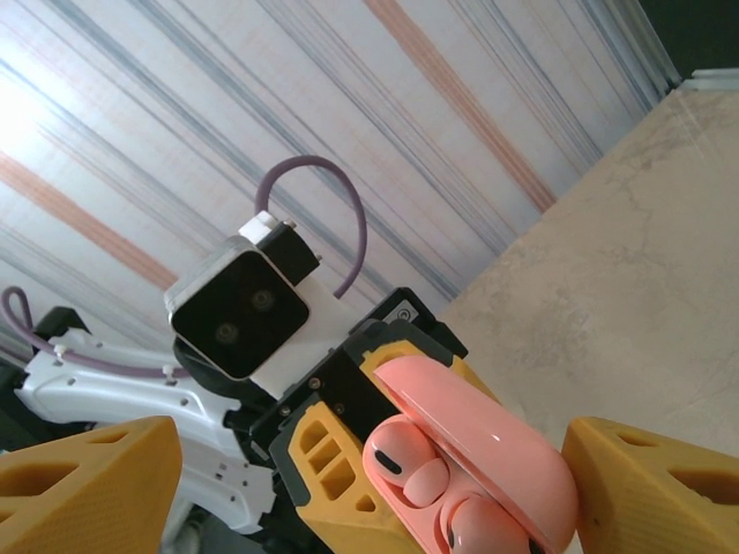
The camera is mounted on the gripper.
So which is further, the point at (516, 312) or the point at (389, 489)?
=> point at (516, 312)
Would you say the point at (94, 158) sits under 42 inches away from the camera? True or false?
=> True.
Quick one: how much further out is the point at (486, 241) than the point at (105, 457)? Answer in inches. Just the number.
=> 28.3
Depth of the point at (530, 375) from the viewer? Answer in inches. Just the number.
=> 21.0
